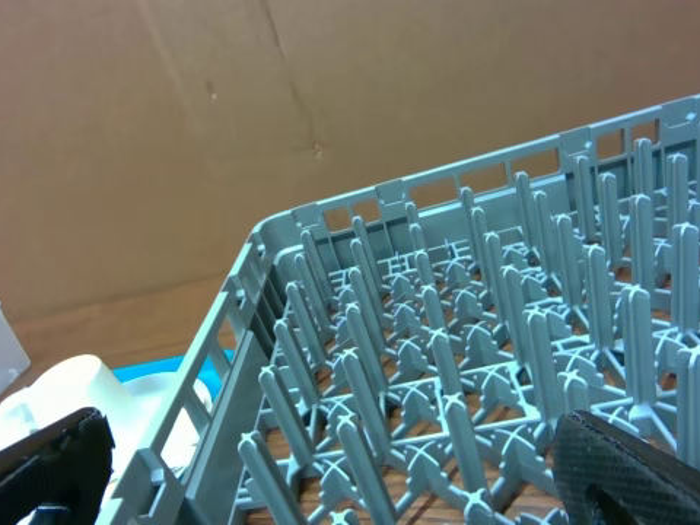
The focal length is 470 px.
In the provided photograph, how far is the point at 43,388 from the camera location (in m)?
0.35

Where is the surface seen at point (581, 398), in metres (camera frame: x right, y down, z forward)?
(0.138, 0.081, 0.286)

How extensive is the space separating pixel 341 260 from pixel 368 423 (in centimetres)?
25.8

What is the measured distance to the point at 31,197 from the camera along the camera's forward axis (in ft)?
2.19

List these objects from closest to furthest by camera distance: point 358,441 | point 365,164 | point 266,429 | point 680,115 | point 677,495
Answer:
point 677,495, point 358,441, point 266,429, point 680,115, point 365,164

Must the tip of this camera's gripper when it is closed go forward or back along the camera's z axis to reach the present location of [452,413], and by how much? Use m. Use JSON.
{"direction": "forward", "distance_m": 0.140}

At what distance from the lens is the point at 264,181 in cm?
61.6

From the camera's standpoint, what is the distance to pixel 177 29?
53.9cm

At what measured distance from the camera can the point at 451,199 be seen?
1.727ft

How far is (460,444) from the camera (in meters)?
0.24

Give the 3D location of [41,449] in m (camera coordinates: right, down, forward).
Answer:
(-0.049, 0.030, 0.072)

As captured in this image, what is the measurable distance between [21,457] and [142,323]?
607mm

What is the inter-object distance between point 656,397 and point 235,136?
20.01 inches

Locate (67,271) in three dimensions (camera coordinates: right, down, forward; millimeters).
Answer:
(-442, 15, 720)

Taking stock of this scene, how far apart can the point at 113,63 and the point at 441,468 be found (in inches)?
22.70

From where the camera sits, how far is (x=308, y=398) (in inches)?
14.35

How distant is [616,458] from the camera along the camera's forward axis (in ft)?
0.25

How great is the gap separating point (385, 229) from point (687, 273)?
281 mm

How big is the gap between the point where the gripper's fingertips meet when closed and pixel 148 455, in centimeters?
19.7

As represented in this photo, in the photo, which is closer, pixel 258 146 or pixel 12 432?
pixel 12 432

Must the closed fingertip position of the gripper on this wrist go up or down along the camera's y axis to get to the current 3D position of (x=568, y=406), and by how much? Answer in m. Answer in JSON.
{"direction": "down", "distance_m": 0.049}

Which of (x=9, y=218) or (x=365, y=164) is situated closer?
(x=365, y=164)

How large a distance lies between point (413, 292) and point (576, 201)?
0.612ft

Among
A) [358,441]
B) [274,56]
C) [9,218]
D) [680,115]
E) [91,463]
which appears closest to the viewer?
[91,463]

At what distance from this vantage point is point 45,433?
2.99 inches

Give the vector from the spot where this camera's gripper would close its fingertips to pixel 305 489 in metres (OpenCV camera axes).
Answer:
(-0.026, 0.119, 0.223)

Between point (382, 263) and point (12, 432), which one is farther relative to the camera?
point (382, 263)
